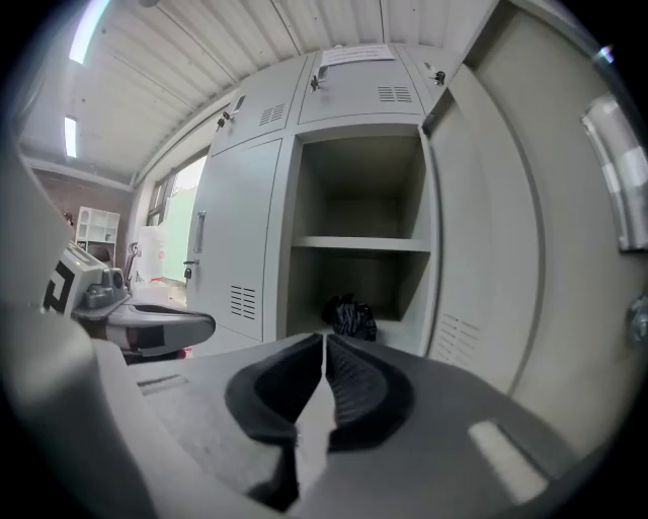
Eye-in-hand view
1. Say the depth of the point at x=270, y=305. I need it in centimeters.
about 25.9 cm
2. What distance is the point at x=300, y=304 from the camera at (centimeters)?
about 38.8 cm
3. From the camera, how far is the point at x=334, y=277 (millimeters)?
about 624 mm
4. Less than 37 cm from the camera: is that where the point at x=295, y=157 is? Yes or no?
yes
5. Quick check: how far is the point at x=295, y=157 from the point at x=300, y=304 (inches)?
about 13.5 in
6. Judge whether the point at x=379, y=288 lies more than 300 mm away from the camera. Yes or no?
yes
